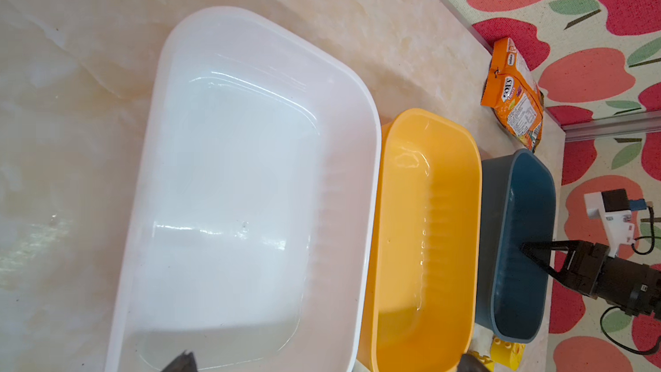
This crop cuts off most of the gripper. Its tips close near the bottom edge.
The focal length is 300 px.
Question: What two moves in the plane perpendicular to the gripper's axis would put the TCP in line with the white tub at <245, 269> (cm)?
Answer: Left: 6.4 centimeters, then down: 6.9 centimeters.

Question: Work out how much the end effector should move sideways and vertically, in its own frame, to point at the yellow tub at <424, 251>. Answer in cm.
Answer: Right: 12.8 centimeters, then down: 13.4 centimeters.

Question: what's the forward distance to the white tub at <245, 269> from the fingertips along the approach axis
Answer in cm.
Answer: 13.2 centimeters.

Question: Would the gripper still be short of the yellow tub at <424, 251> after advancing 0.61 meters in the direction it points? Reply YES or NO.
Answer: NO.

